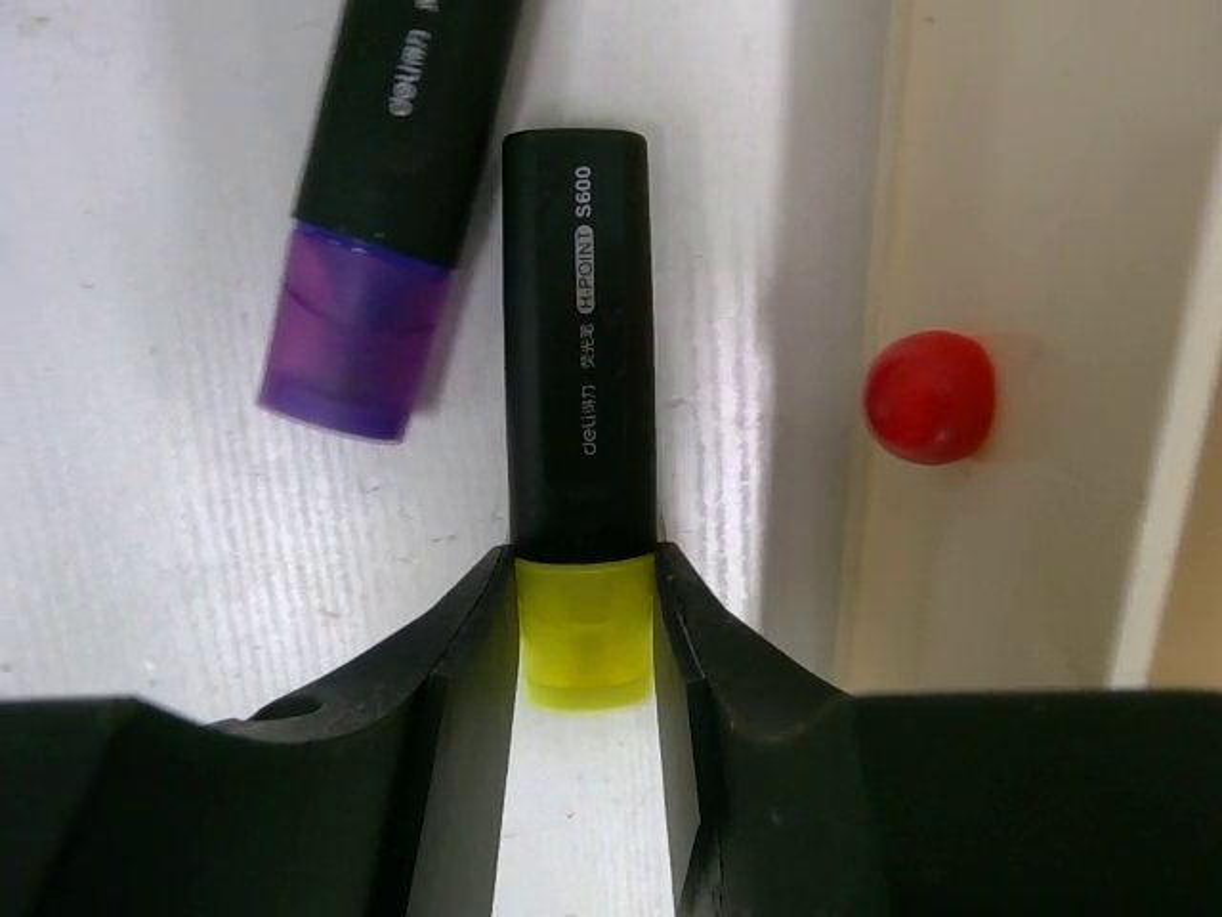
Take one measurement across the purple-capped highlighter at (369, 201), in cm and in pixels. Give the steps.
True size ≈ 2.6 cm
Edge pixels: (300, 184), (467, 225)
Size in the image = √((467 - 300)² + (225 - 184)²) = 172 px
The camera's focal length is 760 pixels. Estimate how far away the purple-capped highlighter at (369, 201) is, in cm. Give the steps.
Distance = focal length × true size / size in the image = 760 × 2.6 / 172 = 11.5 cm
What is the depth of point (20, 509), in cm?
14.3
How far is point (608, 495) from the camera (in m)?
0.133
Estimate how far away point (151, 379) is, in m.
0.137
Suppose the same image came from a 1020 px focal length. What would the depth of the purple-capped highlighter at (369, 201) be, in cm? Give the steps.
Distance = focal length × true size / size in the image = 1020 × 2.6 / 172 = 15.4 cm
